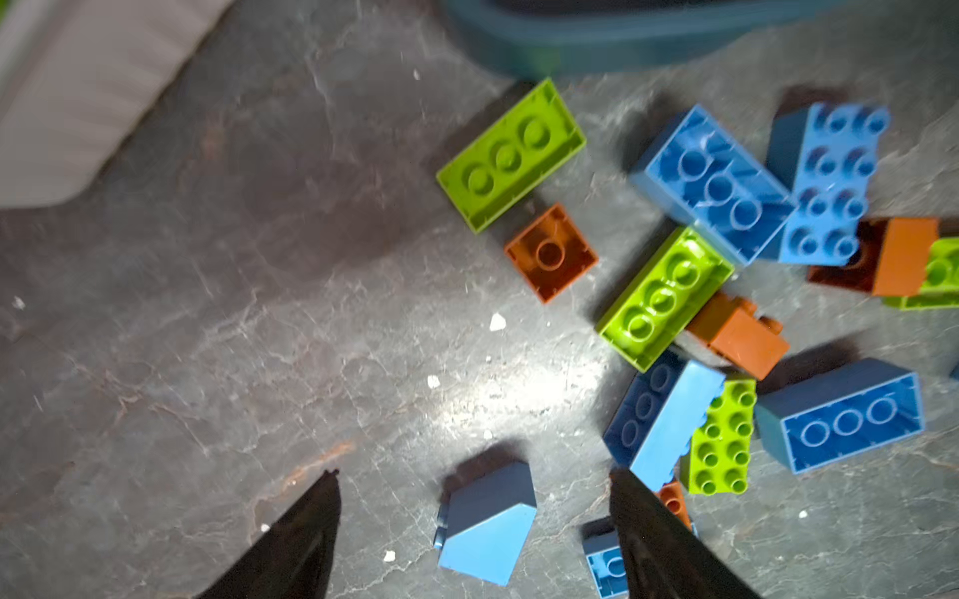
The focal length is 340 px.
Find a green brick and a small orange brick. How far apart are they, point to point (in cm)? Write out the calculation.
Green brick: pixel (527, 144), depth ~ 15.6 cm
Small orange brick: pixel (551, 252), depth ~ 16.0 cm
Gap across the image ~ 4.8 cm
Depth gap = 16.0 - 15.6 = 0.4 cm
Total distance = sqrt(gap across the image**2 + depth gap**2) = sqrt(4.8**2 + 0.4**2) = 4.8 cm
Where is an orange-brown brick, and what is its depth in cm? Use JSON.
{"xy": [744, 338], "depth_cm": 15.2}
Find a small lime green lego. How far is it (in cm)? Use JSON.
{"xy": [714, 464], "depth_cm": 18.2}
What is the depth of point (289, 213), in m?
0.175
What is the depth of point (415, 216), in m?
0.174
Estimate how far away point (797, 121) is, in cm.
15.0
